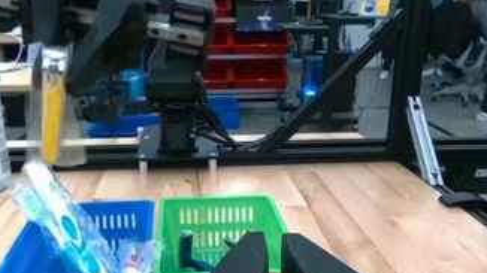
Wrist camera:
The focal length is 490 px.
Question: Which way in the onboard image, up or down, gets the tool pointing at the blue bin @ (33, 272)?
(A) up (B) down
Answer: B

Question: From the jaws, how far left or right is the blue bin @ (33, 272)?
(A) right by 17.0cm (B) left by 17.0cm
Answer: B

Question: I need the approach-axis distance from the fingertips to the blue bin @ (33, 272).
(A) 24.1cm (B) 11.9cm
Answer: A

